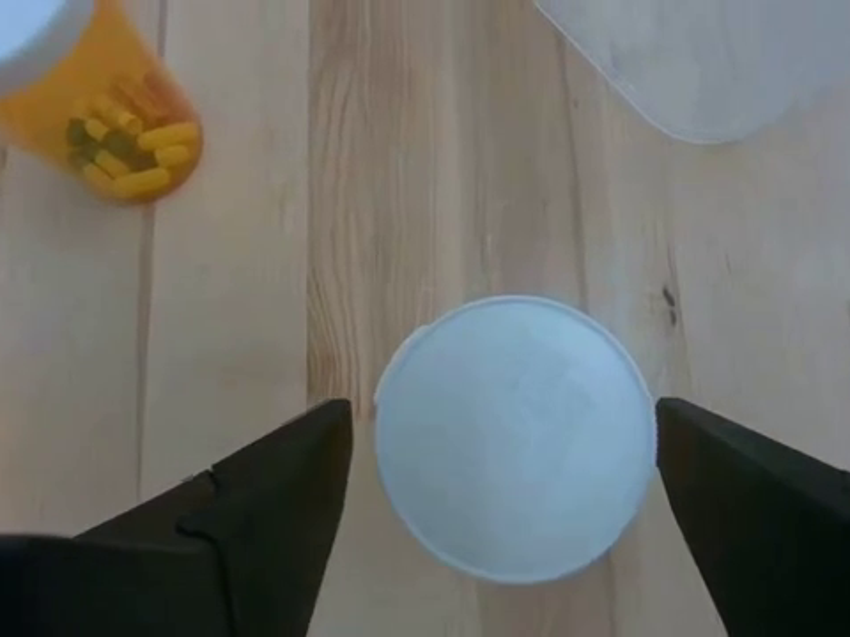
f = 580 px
If the pill bottle at (x=45, y=68) slid into the white cap at (x=516, y=425), which way would the white cap at (x=516, y=425) get knocked from the camera's view, left or right?
=> right
A crop window is centered on the white cap at (x=516, y=425). To re-center it on the pill bottle at (x=45, y=68), which way should it slide, left or right?
=> left
